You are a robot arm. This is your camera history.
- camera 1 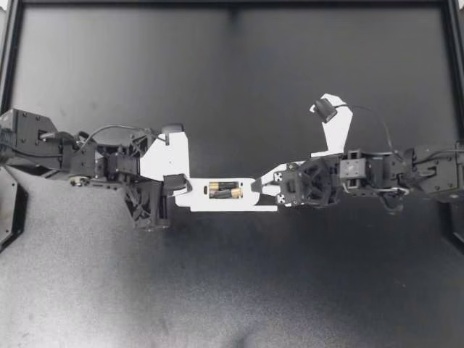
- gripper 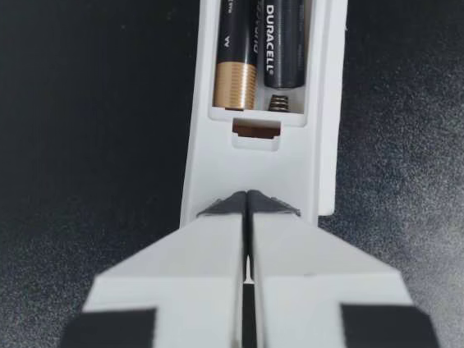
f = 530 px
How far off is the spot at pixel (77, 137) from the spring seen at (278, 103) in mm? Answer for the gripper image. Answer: 75 mm
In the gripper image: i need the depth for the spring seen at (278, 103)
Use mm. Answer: 173 mm
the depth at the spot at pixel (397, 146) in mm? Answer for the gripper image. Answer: 189 mm
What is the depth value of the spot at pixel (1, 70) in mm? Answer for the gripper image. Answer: 197 mm
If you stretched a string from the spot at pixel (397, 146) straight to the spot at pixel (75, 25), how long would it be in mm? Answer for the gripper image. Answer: 126 mm
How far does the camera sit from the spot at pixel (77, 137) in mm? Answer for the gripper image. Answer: 194 mm
